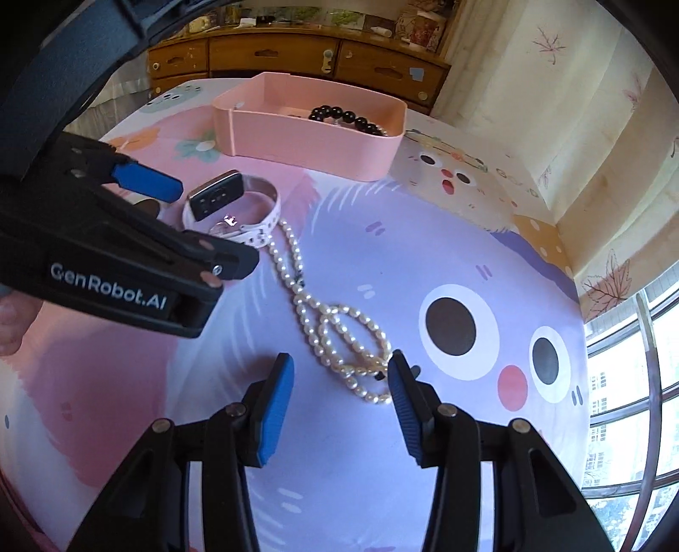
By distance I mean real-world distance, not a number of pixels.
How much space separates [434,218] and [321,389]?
0.16 metres

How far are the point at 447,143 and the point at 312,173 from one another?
0.708 ft

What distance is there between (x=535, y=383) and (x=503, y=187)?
0.24m

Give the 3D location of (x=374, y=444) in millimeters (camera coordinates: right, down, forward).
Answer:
(17, 78, 116)

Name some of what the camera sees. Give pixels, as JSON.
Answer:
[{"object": "pearl necklace", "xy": [340, 336]}]

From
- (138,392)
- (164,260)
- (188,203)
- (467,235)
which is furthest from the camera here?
(467,235)

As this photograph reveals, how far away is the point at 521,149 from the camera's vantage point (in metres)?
0.32

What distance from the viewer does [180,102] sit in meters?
0.26

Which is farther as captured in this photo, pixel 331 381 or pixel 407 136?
pixel 407 136

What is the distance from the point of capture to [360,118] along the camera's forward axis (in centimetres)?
24.0

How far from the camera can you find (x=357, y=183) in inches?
8.06

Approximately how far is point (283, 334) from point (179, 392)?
67mm

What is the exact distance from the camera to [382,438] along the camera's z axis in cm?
11.8

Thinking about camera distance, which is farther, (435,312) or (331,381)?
(435,312)

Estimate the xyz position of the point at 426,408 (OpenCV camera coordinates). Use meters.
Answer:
(0.029, 0.039, 0.079)

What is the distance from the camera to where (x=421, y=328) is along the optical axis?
15.2 centimetres

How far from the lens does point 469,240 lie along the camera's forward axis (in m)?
0.20

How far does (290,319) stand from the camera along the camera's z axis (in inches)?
5.53
